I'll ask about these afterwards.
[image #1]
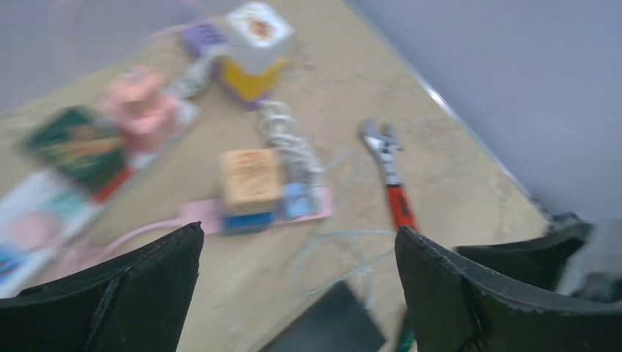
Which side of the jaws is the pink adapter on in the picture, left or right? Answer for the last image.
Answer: left
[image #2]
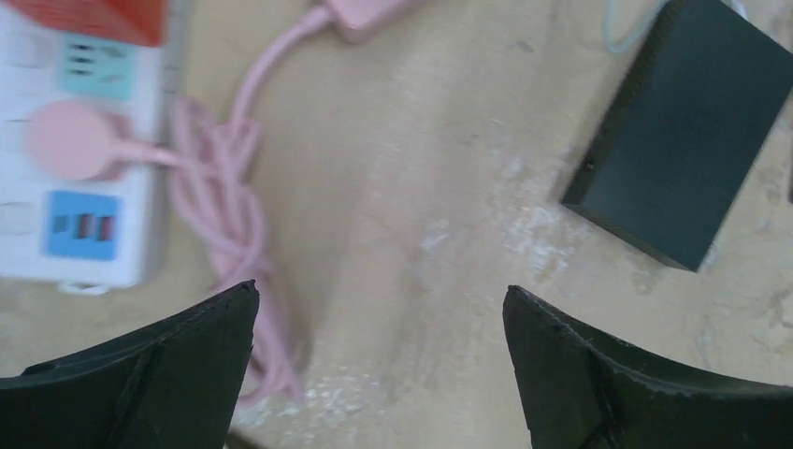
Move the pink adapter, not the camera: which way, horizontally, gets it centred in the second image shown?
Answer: right
